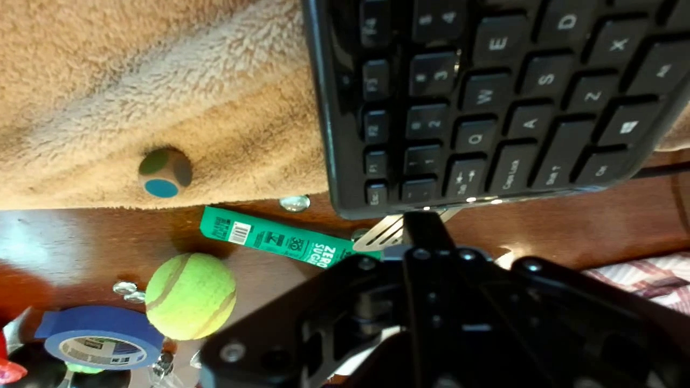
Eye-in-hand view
Can you tell how far point (443,154) is from the camera? Answer: 6.1 in.
Please tell me the depth of point (3,344) as seen from the camera. Answer: 16.2 in.
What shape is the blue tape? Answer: It is a round ring.
Does the slotted spatula at (380,234) fall at a range of less than 20 in from the camera? Write 1 for yes and 0 for no. Answer: 1
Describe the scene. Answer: A black gripper reaches over a shiny brown wooden surface with a tan fluffy cloth and a black keyboard on it. A green packet, a slotted metal utensil, a tennis ball and a roll of blue tape are also there. A small wooden block with coloured dots rests on the cloth.
How far do you reckon the tennis ball at (191,296) is from the green packet at (269,237)? Answer: 2.7 in.
